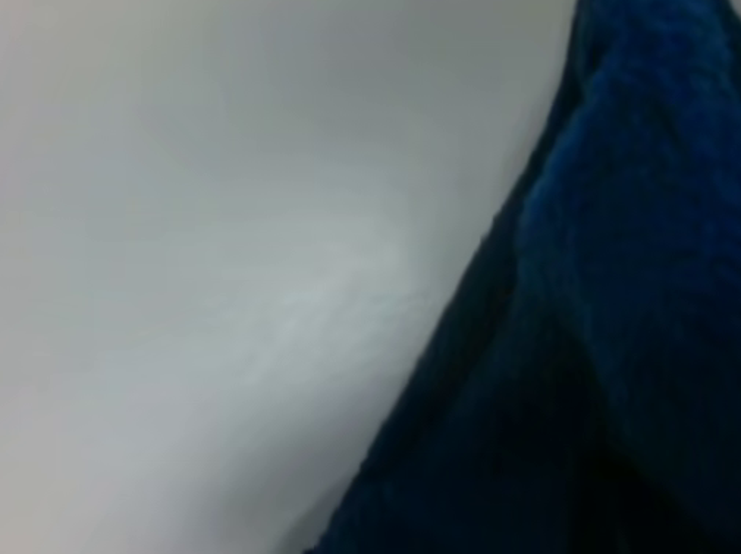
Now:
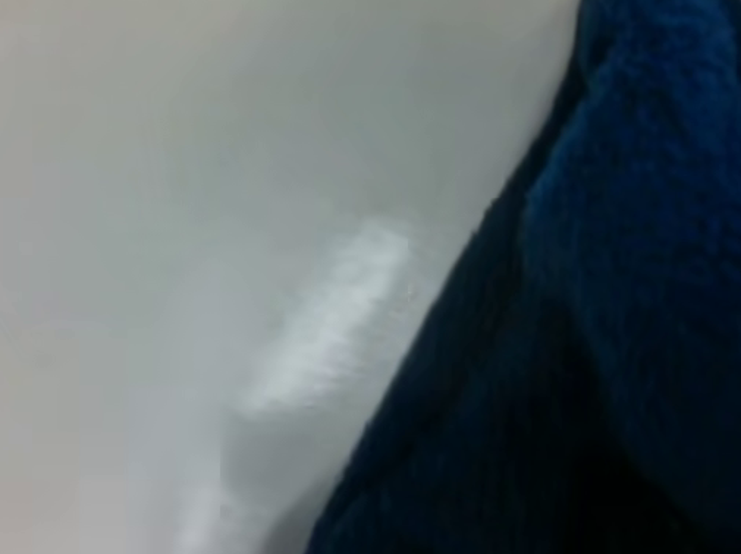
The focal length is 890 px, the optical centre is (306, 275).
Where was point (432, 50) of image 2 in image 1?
out of view
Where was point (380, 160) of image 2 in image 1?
out of view
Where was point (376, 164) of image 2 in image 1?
out of view
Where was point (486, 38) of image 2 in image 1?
out of view
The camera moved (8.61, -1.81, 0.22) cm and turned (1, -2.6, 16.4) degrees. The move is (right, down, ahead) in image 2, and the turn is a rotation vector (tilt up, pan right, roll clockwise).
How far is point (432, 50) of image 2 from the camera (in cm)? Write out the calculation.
Match in image 1: out of view, so can't triangulate
Depth by eye ≈ 12.8 cm
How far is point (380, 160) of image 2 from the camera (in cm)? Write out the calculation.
Match in image 1: out of view, so can't triangulate
Depth by eye ≈ 12.9 cm
